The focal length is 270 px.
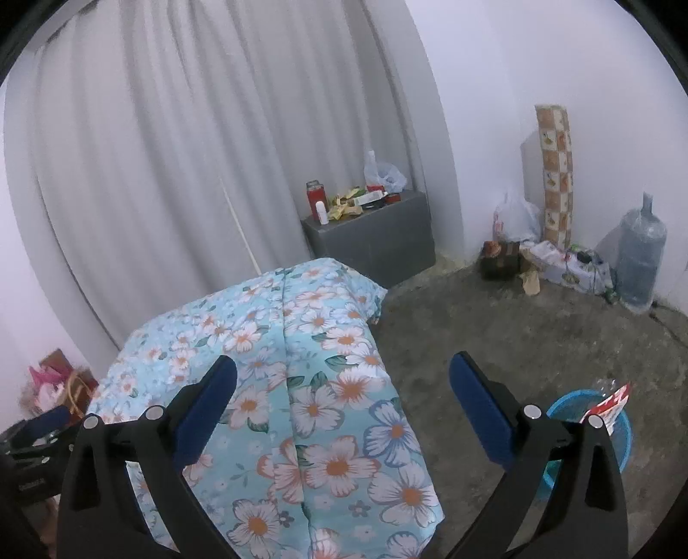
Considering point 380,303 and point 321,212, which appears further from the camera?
point 321,212

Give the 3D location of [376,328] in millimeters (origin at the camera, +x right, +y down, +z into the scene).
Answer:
(153, 192, 1112)

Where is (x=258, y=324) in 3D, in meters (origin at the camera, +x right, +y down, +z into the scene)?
(-0.141, 0.072, 0.442)

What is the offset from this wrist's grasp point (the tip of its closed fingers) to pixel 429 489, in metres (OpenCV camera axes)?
(0.079, 0.147, 0.045)

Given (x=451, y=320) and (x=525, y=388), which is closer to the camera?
(x=525, y=388)

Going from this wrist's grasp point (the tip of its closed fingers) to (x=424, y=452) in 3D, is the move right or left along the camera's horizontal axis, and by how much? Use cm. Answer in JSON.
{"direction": "right", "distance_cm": 23.3}

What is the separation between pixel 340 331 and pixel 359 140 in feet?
4.152

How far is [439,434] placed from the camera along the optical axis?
0.634m

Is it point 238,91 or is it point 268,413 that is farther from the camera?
point 238,91

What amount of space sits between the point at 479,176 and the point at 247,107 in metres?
1.173

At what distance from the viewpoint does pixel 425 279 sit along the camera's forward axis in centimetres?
131.8

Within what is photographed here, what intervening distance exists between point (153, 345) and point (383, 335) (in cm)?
83.9

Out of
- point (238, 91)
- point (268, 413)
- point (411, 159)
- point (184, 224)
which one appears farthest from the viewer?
point (411, 159)

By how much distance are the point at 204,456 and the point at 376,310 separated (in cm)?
55.9

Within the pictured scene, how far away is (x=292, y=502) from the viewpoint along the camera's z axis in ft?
0.588

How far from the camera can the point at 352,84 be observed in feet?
3.713

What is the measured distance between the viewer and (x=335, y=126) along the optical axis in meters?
1.246

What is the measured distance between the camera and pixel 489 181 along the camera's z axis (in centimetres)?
116.2

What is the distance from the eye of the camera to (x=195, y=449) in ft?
0.210

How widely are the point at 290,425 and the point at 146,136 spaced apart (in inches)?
53.61

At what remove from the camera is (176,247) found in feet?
3.767

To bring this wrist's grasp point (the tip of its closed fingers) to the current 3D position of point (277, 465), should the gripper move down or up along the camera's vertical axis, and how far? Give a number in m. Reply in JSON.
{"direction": "down", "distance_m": 0.147}

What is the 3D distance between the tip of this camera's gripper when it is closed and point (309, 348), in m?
0.252

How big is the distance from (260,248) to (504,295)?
3.829 feet

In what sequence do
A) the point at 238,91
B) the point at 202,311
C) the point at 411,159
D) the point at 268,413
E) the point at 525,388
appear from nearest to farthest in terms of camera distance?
the point at 268,413 → the point at 202,311 → the point at 525,388 → the point at 238,91 → the point at 411,159

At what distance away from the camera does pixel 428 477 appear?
0.611 ft

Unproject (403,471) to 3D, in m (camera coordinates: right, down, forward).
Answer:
(0.057, 0.169, 0.190)
